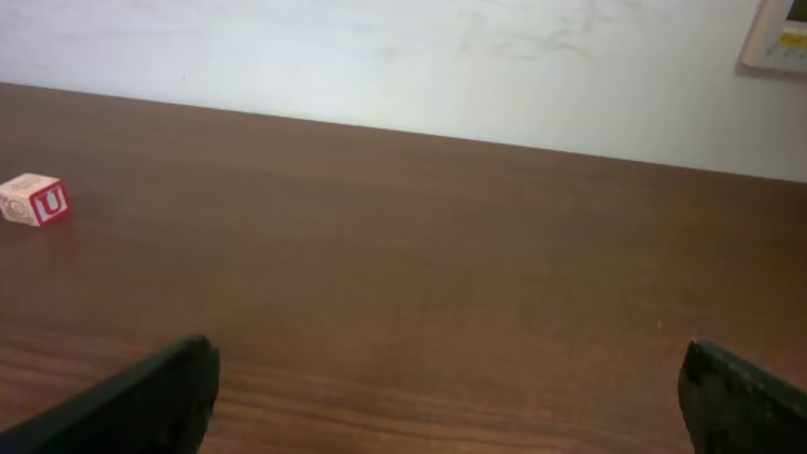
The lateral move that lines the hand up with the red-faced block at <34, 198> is 32.4 cm left.
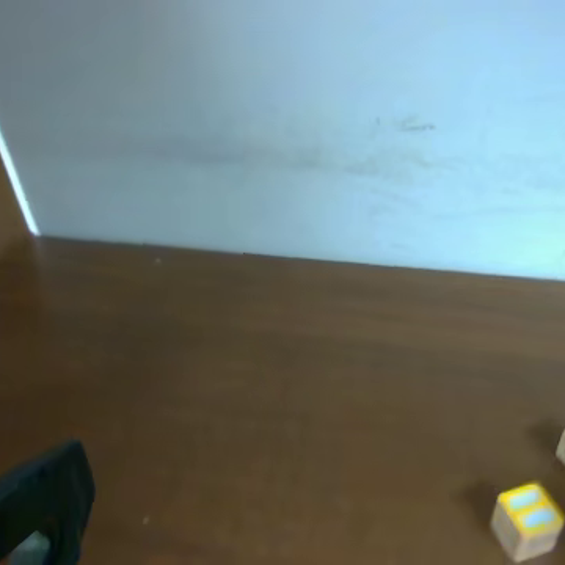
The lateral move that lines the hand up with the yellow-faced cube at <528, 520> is 11.3 cm right.
